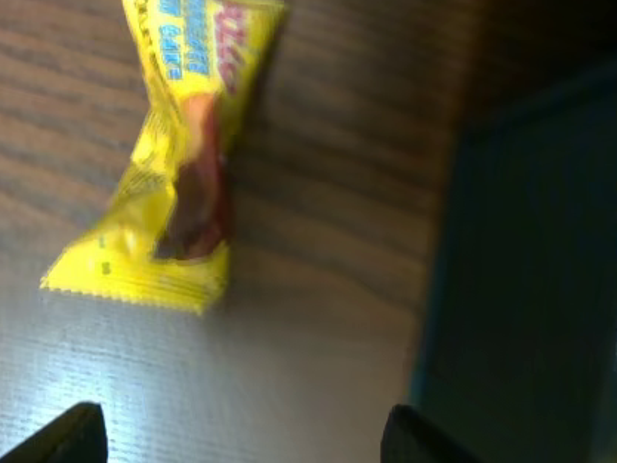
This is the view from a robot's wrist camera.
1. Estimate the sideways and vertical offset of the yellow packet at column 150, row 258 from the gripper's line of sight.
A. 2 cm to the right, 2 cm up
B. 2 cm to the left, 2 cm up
B
